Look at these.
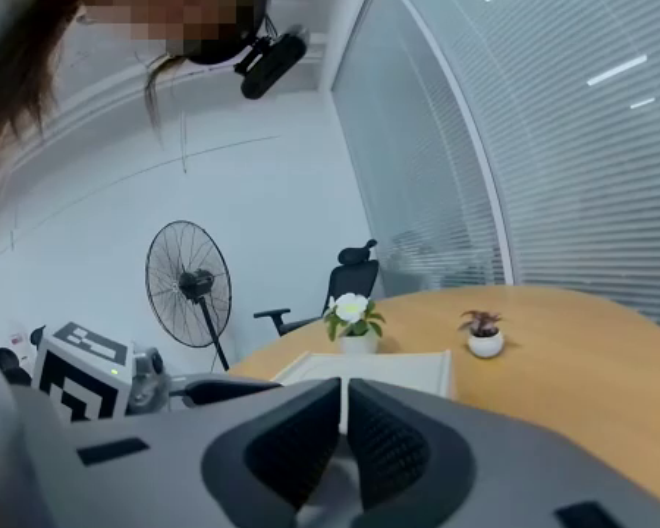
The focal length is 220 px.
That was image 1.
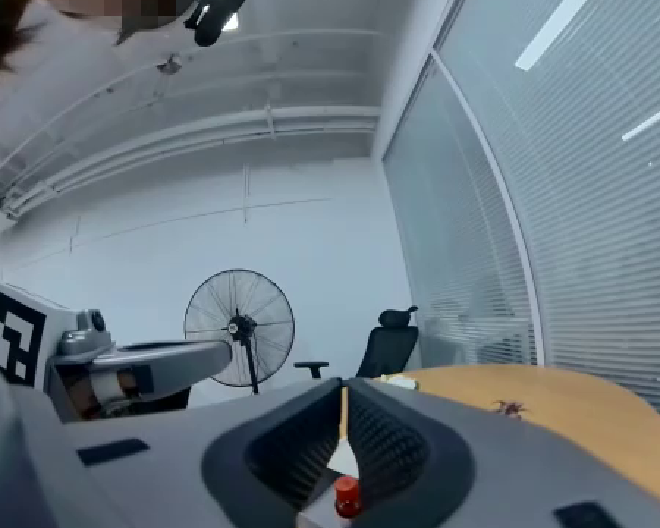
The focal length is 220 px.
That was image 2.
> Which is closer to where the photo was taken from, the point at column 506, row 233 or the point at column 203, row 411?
The point at column 203, row 411
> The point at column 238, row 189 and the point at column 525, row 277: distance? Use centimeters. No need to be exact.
240 centimeters
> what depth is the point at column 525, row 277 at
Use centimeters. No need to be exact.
63 centimeters
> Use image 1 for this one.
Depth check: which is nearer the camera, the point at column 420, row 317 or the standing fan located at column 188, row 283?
The point at column 420, row 317
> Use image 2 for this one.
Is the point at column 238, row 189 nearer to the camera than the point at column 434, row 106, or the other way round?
The point at column 434, row 106
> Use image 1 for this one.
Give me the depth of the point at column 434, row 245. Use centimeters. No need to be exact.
102 centimeters
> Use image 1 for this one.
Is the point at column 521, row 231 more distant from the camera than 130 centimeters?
No
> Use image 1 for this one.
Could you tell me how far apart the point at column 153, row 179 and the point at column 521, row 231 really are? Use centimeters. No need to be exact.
252 centimeters
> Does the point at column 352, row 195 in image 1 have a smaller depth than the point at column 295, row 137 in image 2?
Yes
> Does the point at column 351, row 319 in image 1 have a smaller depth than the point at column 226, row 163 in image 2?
Yes
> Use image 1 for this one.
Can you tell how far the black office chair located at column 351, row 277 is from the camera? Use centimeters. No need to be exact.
142 centimeters
